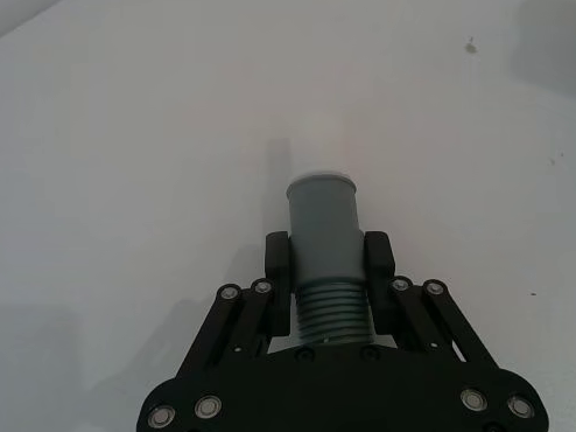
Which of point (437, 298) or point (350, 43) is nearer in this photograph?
point (437, 298)

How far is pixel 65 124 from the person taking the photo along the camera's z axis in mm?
219

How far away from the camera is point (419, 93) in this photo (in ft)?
0.67

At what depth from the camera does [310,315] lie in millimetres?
140

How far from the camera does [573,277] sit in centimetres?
16.2

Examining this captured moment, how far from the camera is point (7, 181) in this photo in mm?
210

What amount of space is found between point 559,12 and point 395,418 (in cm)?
21.6

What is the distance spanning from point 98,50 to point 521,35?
213 mm

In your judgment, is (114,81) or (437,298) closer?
(437,298)

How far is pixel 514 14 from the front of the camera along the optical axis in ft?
0.70

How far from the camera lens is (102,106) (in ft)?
0.73

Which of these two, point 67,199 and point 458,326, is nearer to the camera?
point 458,326

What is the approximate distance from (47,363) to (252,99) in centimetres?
13.6

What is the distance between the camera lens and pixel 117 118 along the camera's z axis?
0.712 ft

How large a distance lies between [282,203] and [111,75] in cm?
11.6

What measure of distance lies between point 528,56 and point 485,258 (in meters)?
0.10

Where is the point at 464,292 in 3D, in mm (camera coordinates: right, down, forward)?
(65, 28, 166)

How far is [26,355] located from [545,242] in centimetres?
19.8

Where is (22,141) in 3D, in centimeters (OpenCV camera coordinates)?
(-12.4, -3.5, 21.9)

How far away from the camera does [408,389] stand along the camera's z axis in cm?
9.3

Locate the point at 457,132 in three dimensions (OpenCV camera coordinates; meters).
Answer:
(0.073, -0.036, 0.193)
